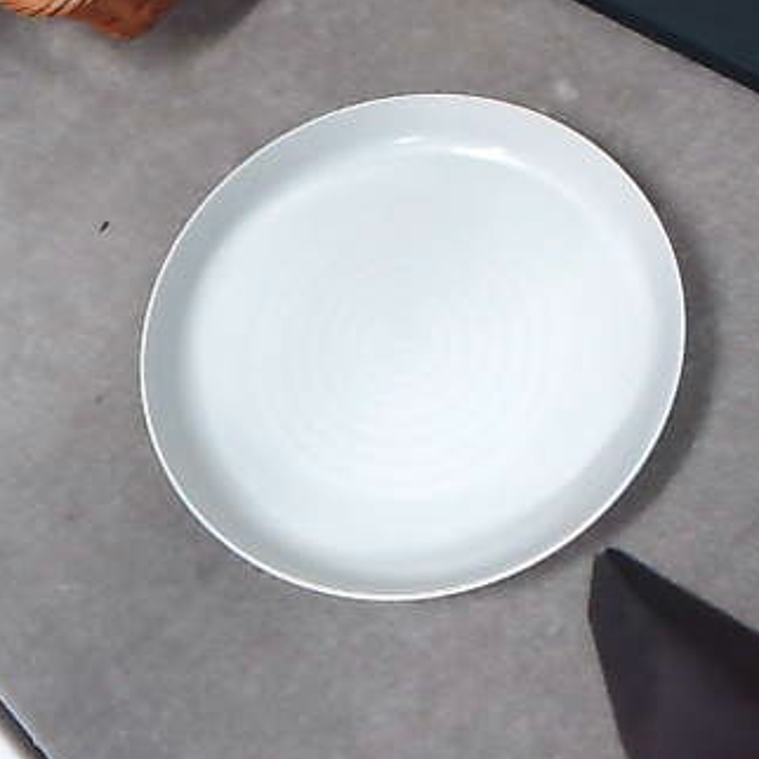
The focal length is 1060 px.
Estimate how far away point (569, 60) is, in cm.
40.2
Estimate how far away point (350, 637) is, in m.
0.344
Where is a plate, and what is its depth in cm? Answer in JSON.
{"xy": [413, 352], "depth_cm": 37.2}
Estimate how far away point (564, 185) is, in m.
0.373
